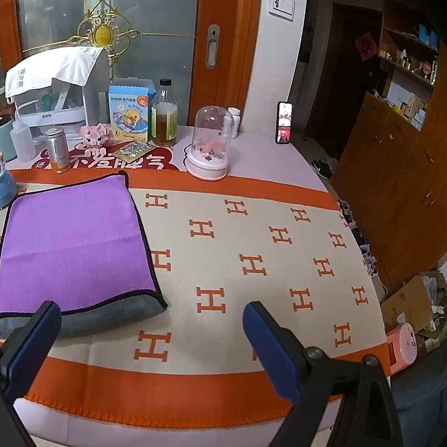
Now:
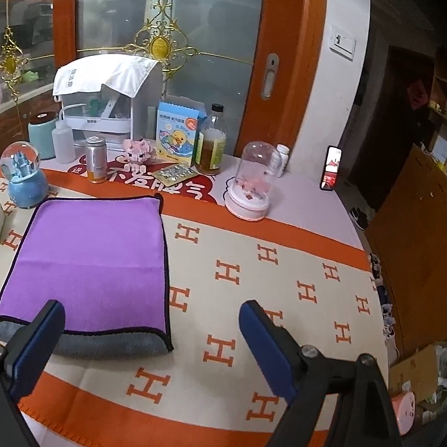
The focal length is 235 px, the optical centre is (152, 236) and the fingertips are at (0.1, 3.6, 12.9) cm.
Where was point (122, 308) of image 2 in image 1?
[111, 278]
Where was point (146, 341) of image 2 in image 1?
[140, 303]
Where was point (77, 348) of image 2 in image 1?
[77, 325]
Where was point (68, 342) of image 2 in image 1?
[67, 322]
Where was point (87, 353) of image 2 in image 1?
[88, 328]
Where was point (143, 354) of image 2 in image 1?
[140, 315]
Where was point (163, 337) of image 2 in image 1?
[155, 296]
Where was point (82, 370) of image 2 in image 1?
[86, 347]
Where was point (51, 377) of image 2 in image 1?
[57, 361]
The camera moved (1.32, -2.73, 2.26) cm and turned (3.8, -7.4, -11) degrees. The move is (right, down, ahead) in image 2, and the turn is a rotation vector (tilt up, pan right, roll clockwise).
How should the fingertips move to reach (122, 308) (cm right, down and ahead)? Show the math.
Same point in image 1: (111, 278)
Lens distortion: too large to triangulate
Estimated depth ≈ 35.4 cm
Right of the camera ≈ -4.6 cm
Down from the camera ≈ 11.3 cm
Offset = (right, down, depth) − fingertips = (-4.6, 11.3, 35.4) − (0.1, 3.6, 12.9) = (-4.7, 7.7, 22.5) cm
Between the fingers? no
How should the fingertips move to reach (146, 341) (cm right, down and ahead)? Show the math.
Same point in image 1: (140, 303)
Lens distortion: too large to triangulate
Estimated depth ≈ 30.2 cm
Right of the camera ≈ -0.8 cm
Down from the camera ≈ 14.4 cm
Offset = (right, down, depth) − fingertips = (-0.8, 14.4, 30.2) − (0.1, 3.6, 12.9) = (-0.9, 10.8, 17.3) cm
Between the fingers? no
